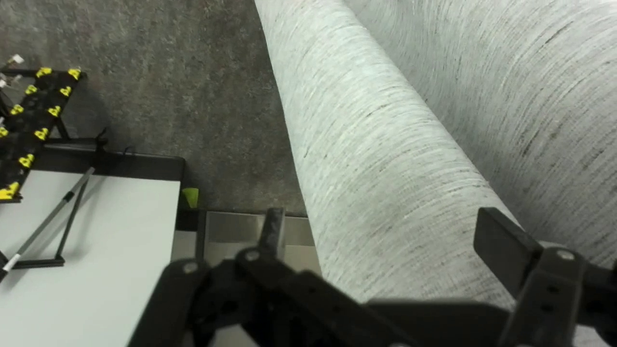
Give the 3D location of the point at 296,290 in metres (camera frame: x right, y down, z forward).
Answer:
(-0.004, 0.030, 0.091)

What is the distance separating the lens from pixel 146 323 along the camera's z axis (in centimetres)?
8.7

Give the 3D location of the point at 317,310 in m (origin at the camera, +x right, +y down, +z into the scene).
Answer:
(0.002, 0.032, 0.084)

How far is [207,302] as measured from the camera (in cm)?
10.9

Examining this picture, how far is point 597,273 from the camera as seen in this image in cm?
11.3

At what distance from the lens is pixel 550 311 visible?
82 mm

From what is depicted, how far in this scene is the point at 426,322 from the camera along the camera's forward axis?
0.088 metres

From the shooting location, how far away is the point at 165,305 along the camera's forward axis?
0.093 metres

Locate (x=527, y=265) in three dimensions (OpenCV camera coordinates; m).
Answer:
(0.075, 0.031, 0.122)

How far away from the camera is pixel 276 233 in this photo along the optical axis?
13.4 cm

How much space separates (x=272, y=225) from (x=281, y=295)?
0.050m

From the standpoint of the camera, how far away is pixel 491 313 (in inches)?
3.58

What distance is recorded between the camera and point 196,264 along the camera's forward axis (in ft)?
0.362
